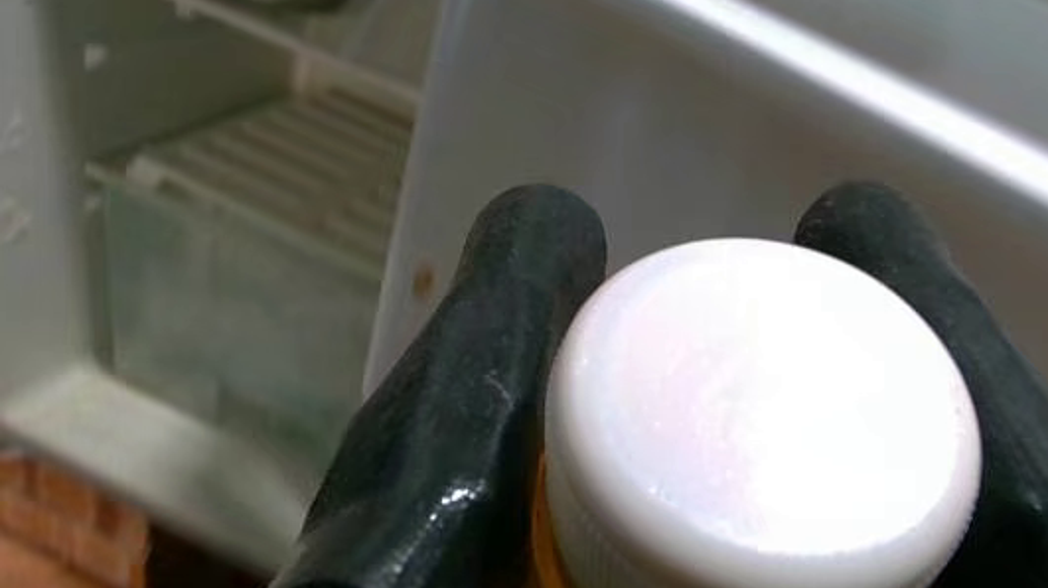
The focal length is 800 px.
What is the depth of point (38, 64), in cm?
58.5
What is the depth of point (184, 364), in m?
0.725
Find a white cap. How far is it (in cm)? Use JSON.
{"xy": [764, 462], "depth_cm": 5.5}
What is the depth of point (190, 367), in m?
0.726
